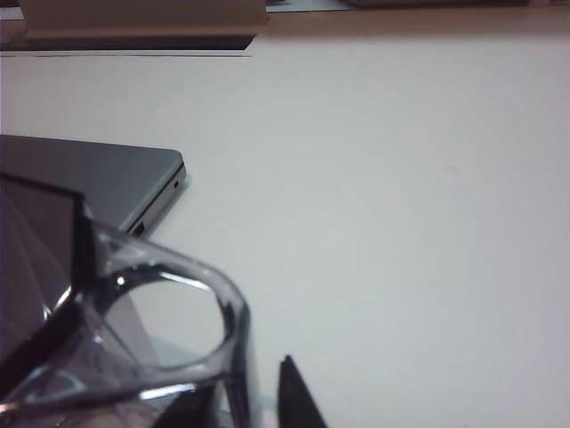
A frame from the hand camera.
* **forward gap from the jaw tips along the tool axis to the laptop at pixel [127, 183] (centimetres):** 15
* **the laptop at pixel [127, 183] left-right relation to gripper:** left
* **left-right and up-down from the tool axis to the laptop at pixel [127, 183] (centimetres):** 9 to the left and 3 down
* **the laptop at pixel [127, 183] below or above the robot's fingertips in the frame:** above
